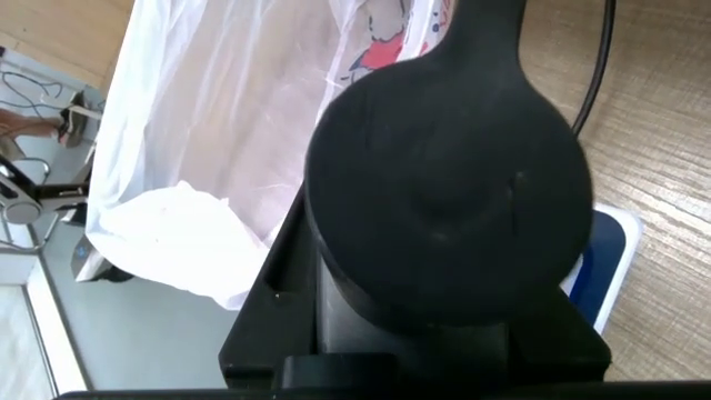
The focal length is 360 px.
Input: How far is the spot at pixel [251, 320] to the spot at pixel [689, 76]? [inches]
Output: approximately 10.3 in
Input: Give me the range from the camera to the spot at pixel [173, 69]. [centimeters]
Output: approximately 30.0 cm
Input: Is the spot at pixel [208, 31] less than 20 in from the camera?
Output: yes
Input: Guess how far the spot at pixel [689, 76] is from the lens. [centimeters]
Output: approximately 20.3 cm
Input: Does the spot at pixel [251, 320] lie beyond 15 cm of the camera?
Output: no
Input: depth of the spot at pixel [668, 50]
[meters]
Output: approximately 0.210 m
